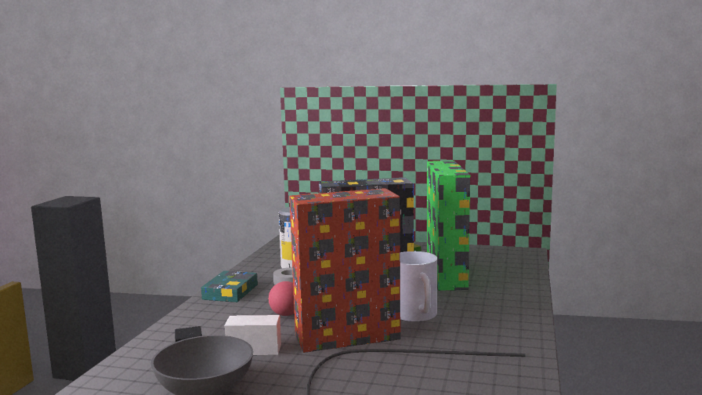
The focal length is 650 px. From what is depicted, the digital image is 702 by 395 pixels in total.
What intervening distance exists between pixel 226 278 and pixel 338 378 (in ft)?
1.327

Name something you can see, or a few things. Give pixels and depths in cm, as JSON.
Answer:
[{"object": "ball", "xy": [282, 298], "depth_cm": 104.9}, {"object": "box", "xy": [229, 286], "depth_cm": 115.3}]

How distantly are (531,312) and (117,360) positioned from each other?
0.648m

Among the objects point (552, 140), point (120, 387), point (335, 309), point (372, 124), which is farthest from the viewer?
point (372, 124)

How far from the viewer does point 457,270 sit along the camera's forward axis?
1.171 meters

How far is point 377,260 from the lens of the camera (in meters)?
0.941

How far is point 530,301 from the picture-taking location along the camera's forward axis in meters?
1.118

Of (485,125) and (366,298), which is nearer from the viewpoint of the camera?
(366,298)

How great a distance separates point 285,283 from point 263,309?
0.076 m

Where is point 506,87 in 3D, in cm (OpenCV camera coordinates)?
(34.9, -24.7, 146.0)

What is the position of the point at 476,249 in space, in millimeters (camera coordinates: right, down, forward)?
(276, 114, 1427)

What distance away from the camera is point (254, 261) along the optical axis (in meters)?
1.378

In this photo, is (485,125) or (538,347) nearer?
(538,347)

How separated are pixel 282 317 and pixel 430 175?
397mm

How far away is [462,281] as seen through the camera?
117.6 centimetres

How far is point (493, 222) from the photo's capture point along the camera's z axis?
1530mm

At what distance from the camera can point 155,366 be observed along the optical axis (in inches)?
32.39

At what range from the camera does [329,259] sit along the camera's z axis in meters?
0.922
